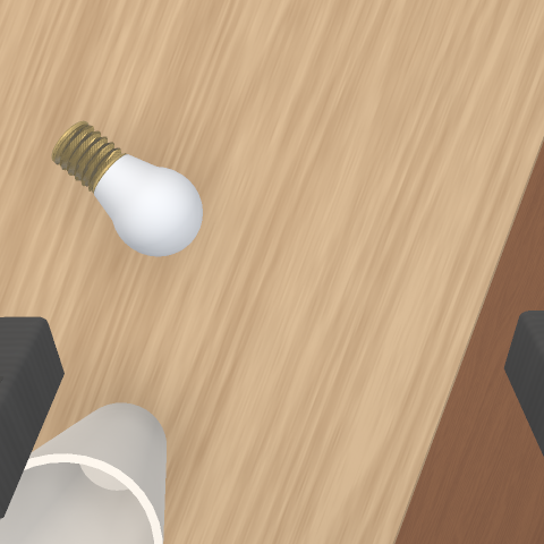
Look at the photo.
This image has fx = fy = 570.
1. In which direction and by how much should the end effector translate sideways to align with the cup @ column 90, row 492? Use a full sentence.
The TCP must translate sideways to align with the cup @ column 90, row 492, by 0.098 m to the left.
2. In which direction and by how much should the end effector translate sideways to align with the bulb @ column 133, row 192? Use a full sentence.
The TCP must translate sideways to align with the bulb @ column 133, row 192, by 0.068 m to the left.
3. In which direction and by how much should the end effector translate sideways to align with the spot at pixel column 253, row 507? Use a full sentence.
The TCP must translate sideways to align with the spot at pixel column 253, row 507, by 0.016 m to the left.
